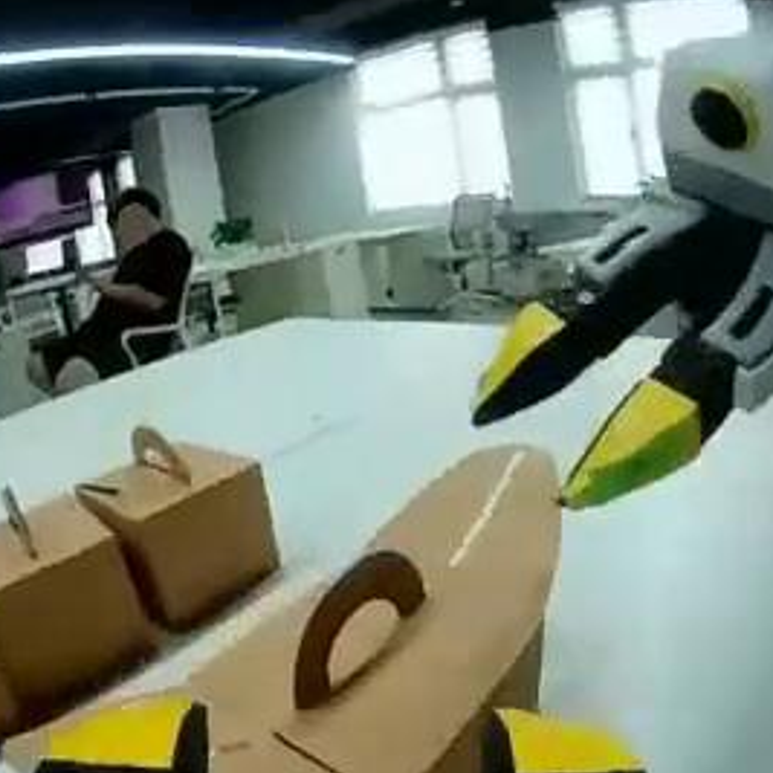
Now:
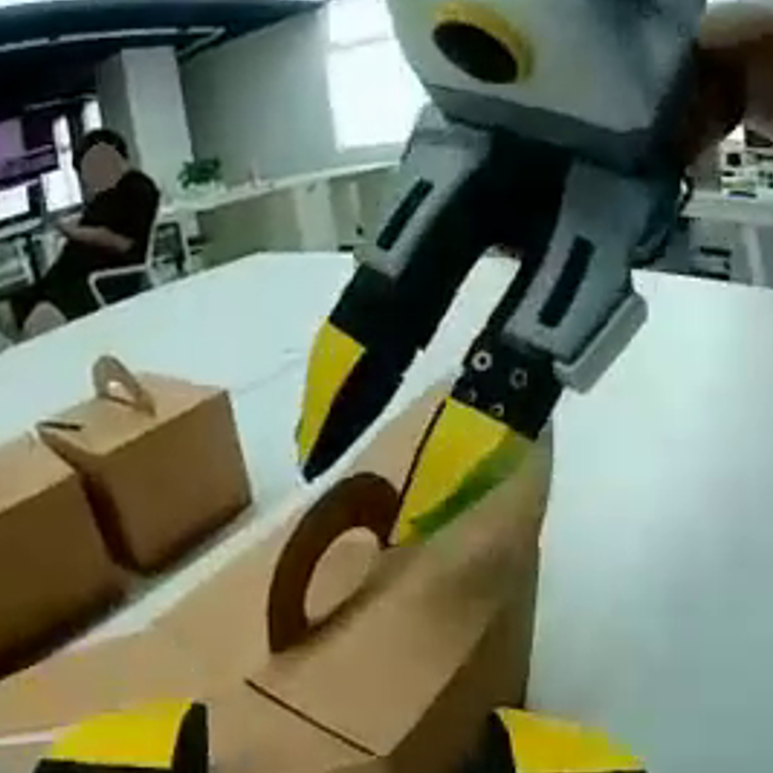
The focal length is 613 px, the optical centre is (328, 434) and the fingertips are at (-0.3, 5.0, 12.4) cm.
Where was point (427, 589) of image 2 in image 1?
[441, 652]
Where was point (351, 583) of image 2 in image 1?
[373, 646]
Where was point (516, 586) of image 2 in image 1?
[523, 649]
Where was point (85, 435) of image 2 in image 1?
[122, 500]
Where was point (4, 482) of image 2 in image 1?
[46, 540]
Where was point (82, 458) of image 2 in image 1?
[120, 522]
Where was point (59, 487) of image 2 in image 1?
[98, 548]
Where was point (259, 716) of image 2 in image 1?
[283, 765]
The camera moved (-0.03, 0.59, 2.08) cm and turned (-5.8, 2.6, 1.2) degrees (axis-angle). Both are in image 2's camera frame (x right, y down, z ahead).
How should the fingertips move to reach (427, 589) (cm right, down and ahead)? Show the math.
In image 1: (441, 652)
Lens distortion: too large to triangulate
Depth by eye ≈ 18.8 cm
Right of the camera ≈ 3.1 cm
Down from the camera ≈ 4.9 cm
From the fingertips = (right, down, depth) - fingertips = (3.1, 4.9, 18.8) - (-0.3, 5.0, 12.4) = (3.4, -0.1, 6.4) cm
Between the fingers? no
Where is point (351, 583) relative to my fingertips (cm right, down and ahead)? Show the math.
In image 1: (373, 646)
Lens distortion: small
Corrected for the turn = (373, 646) rotated by (5.8, -2.6, -1.2) degrees = (348, 578)
Disparity in y = 578 - 583 = -5 px, too small to triangulate
Depth by eye ≈ 19.5 cm
Right of the camera = (x - centre x) * depth / focal length = (351 - 328) * 19.5 / 613 = 0.7 cm
Down from the camera = (y - centre y) * depth / focal length = (583 - 434) * 19.5 / 613 = 4.7 cm
From the fingertips = (right, down, depth) - fingertips = (0.7, 4.7, 19.5) - (-0.3, 5.0, 12.4) = (1.0, -0.3, 7.1) cm
Between the fingers? no
